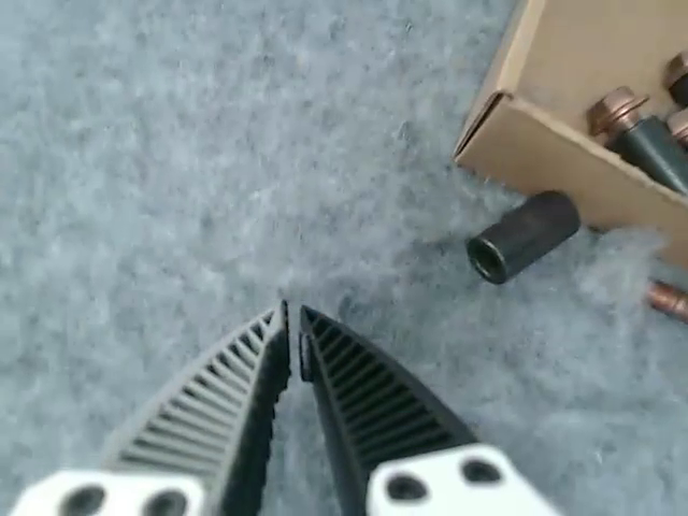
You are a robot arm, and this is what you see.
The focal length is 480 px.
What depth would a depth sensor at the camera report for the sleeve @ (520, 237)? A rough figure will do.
about 14cm
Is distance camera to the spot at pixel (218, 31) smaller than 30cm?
yes
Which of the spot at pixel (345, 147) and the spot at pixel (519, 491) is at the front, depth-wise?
the spot at pixel (519, 491)
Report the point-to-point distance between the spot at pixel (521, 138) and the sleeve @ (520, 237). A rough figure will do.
about 3cm
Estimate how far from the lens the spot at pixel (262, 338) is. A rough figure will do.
about 11cm
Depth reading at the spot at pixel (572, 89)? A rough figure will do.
about 18cm
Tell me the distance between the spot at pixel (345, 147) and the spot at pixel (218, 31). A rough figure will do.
about 6cm
